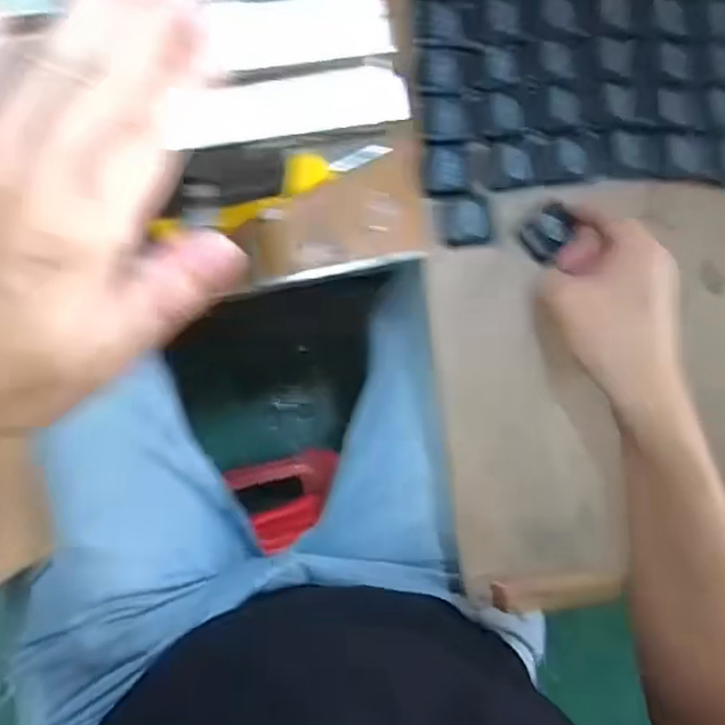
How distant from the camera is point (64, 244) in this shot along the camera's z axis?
227 millimetres

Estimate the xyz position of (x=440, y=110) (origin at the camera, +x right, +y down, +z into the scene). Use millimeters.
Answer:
(59, -192, 520)

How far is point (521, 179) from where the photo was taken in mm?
526

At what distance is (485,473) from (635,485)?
0.340ft

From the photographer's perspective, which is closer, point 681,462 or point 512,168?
point 681,462

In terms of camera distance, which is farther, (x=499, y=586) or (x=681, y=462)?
(x=499, y=586)

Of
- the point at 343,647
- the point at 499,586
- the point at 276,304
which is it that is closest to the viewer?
the point at 343,647

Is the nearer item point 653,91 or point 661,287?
point 661,287

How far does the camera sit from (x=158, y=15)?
24.1 centimetres

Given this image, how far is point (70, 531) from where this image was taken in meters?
0.492

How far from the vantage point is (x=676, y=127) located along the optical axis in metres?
0.540

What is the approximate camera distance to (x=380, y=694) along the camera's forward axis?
311mm

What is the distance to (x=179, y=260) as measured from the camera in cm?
24.4

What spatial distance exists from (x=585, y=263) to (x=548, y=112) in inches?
4.99

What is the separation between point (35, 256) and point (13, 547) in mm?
216

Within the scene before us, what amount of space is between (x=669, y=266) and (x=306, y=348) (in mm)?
858

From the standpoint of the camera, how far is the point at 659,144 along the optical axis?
0.530 meters

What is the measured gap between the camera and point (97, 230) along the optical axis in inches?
9.11

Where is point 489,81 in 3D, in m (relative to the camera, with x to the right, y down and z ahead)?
(0.097, -0.214, 0.522)

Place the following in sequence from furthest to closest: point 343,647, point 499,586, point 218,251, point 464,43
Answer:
point 464,43
point 499,586
point 343,647
point 218,251

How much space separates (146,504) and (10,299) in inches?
13.52

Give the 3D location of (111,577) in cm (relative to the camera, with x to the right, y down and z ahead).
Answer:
(-18.3, 15.7, 49.4)

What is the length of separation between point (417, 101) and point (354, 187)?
0.262ft
